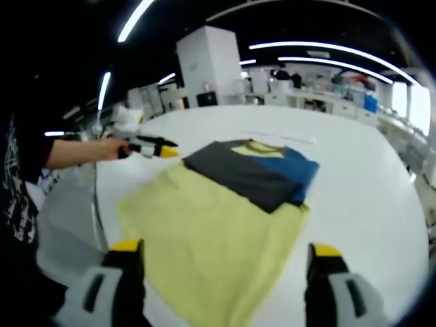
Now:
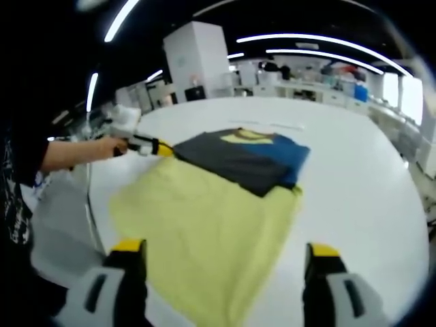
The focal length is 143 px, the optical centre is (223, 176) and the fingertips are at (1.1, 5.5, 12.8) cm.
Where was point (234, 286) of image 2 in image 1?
[236, 298]
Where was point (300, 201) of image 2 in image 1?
[306, 218]
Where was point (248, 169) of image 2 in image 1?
[258, 183]
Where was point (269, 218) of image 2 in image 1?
[276, 234]
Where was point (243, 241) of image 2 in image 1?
[248, 255]
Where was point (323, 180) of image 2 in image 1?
[330, 197]
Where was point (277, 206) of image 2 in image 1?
[284, 222]
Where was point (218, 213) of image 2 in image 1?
[226, 226]
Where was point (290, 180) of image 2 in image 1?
[298, 197]
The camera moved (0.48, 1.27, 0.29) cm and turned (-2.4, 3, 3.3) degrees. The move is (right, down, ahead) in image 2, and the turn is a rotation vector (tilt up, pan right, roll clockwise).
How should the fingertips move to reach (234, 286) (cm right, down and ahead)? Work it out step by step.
In image 1: (236, 298)
Lens distortion: too large to triangulate
Estimated depth ≈ 12.3 cm
Right of the camera ≈ 1.2 cm
Down from the camera ≈ 12.0 cm
From the fingertips = (right, down, depth) − fingertips = (1.2, 12.0, 12.3) − (1.1, 5.5, 12.8) = (0.1, 6.5, -0.5) cm
Between the fingers? no
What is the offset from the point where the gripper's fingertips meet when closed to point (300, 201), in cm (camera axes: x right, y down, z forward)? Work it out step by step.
In image 1: (306, 218)
Lens distortion: too large to triangulate
Estimated depth ≈ 19.7 cm
Right of the camera ≈ 11.9 cm
Down from the camera ≈ 3.8 cm
From the fingertips = (right, down, depth) − fingertips = (11.9, 3.8, 19.7) − (1.1, 5.5, 12.8) = (10.8, -1.7, 6.9) cm
Between the fingers? no
